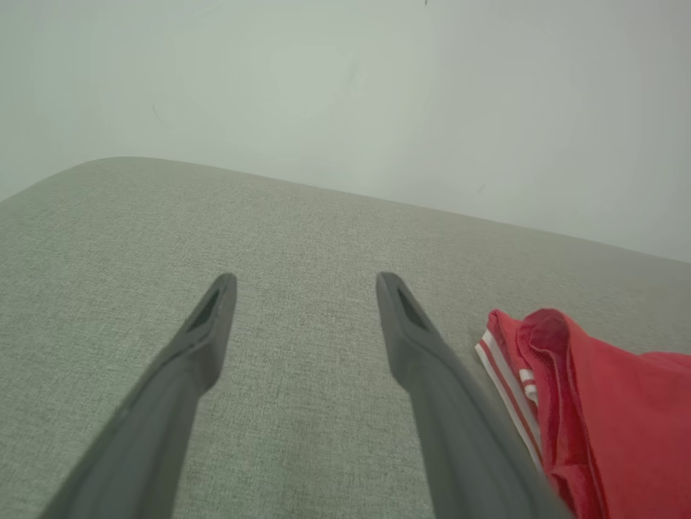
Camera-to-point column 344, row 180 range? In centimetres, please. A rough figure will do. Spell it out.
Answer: sixty-three centimetres
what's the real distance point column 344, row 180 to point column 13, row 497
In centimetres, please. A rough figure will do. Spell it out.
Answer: fifty-eight centimetres
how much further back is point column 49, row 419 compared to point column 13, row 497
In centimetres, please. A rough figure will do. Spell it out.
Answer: three centimetres
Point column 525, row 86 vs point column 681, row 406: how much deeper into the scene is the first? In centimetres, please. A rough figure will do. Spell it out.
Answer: thirty-six centimetres
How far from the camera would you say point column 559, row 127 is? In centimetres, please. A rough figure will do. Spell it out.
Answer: fifty-nine centimetres
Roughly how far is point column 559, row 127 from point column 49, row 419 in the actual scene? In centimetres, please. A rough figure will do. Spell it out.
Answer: seventy-one centimetres
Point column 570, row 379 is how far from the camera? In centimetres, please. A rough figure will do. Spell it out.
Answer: nineteen centimetres
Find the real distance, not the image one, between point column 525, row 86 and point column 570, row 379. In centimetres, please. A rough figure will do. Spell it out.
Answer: fifty-one centimetres
